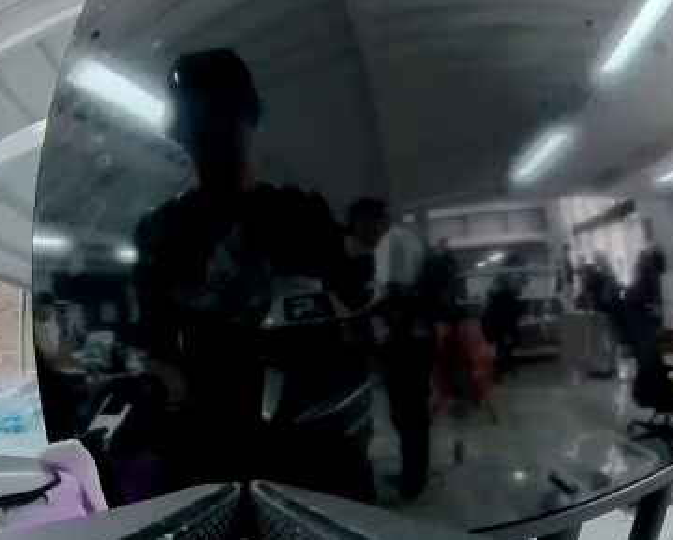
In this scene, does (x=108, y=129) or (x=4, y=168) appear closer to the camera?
(x=108, y=129)

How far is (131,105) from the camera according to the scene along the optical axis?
170mm

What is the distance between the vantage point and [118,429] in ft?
0.39

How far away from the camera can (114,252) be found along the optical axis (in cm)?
14.4

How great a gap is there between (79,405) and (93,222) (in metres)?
0.13

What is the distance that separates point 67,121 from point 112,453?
27.9cm

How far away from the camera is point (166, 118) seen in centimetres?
16.5

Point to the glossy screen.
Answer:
(426,108)

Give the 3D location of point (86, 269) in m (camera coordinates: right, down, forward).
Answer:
(-0.162, -0.010, 0.141)

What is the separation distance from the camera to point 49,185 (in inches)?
6.11

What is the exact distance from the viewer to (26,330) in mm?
584

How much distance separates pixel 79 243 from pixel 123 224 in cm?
4.2

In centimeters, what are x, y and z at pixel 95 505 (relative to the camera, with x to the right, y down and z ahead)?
(-14.7, 14.8, 9.3)

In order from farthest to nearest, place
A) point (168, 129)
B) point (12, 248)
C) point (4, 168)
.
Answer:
point (12, 248), point (4, 168), point (168, 129)

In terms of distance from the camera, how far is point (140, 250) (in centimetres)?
14.5

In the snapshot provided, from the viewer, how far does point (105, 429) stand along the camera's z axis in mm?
118

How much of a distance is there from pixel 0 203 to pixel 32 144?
209 mm

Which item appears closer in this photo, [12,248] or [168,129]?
[168,129]
